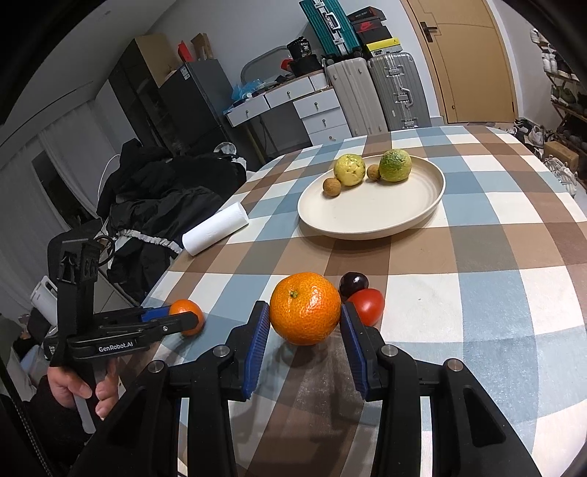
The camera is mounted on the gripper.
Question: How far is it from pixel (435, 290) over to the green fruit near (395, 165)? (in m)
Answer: ~0.183 m.

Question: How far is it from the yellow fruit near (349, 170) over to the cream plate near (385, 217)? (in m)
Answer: ~0.097 m.

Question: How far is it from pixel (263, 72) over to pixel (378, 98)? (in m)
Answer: ~1.223 m.

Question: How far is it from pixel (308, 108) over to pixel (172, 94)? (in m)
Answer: ~1.435 m.

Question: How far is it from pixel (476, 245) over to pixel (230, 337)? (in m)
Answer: ~0.216 m.

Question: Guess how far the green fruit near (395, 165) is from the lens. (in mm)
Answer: ~267 mm.

